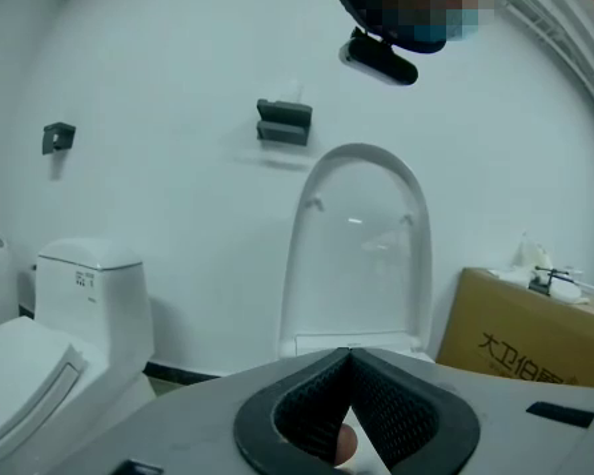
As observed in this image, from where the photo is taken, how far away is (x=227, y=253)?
0.68 metres

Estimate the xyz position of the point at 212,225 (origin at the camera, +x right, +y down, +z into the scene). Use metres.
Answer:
(-0.283, -0.041, 0.674)

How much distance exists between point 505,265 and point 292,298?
3.415 ft

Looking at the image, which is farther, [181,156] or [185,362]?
[185,362]

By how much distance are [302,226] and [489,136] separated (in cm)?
92.8

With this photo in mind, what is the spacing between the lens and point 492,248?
0.64 metres

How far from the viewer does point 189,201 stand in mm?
665

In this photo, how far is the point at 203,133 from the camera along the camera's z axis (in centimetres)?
63.6

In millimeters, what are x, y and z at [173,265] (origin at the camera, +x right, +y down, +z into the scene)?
(-445, 94, 694)

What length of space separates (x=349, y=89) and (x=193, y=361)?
3.932ft

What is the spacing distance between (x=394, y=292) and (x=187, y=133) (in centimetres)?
81.7

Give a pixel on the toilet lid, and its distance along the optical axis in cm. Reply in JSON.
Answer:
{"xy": [354, 244], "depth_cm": 46.0}

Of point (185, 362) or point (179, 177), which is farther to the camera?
point (185, 362)

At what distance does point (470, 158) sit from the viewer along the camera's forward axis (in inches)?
23.70

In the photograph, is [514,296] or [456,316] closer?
[514,296]

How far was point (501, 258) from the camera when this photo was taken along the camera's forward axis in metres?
0.65

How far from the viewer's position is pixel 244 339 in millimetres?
723

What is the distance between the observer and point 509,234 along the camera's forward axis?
63.1 centimetres
